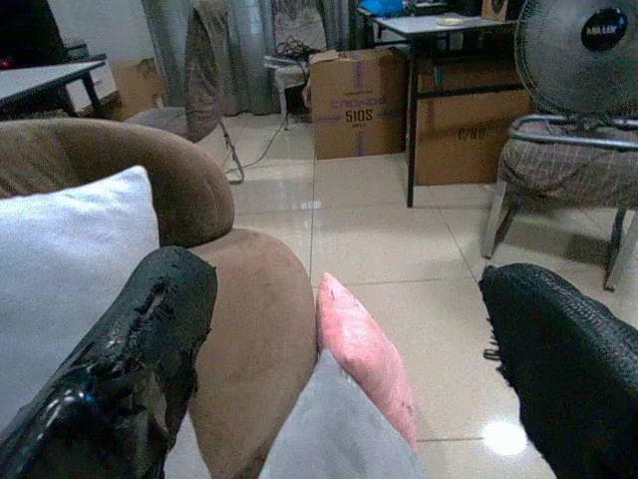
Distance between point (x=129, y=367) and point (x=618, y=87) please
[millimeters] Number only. 1380
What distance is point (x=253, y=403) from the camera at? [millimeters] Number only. 594
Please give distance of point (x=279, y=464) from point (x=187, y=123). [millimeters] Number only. 1374
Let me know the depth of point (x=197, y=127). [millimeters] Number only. 1618
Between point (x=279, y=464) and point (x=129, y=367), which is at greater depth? point (x=279, y=464)
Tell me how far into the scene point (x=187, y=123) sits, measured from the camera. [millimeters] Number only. 1604
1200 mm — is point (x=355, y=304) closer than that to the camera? yes
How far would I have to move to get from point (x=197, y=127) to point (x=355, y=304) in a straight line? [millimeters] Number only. 1121
